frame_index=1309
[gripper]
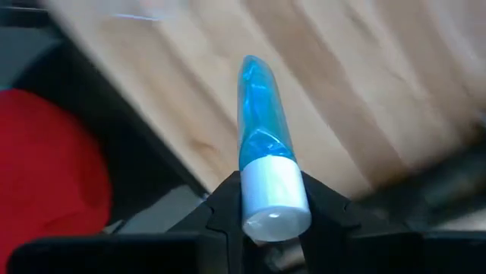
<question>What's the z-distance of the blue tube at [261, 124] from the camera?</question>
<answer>Estimated at 96 millimetres.</answer>
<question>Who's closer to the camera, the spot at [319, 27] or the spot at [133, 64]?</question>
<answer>The spot at [319, 27], I think.</answer>
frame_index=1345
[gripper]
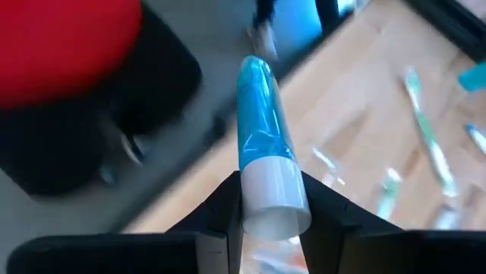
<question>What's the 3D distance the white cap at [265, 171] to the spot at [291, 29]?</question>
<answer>Somewhere around 1358 millimetres.</answer>
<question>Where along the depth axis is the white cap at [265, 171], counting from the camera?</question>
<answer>The depth is 81 millimetres.</answer>
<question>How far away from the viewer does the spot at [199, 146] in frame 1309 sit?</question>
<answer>324 millimetres, roughly.</answer>
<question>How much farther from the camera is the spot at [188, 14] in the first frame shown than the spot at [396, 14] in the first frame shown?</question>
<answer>Close to 37 millimetres.</answer>
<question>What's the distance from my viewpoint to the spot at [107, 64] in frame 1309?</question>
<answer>About 308 millimetres from the camera.</answer>
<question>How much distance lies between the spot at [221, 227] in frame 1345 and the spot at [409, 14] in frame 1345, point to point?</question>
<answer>I'd say 564 millimetres.</answer>
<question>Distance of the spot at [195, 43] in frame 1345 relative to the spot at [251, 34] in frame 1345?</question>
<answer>Just about 308 millimetres.</answer>
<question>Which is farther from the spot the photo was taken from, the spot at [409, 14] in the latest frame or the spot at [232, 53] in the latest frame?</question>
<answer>The spot at [232, 53] in the latest frame is farther.</answer>
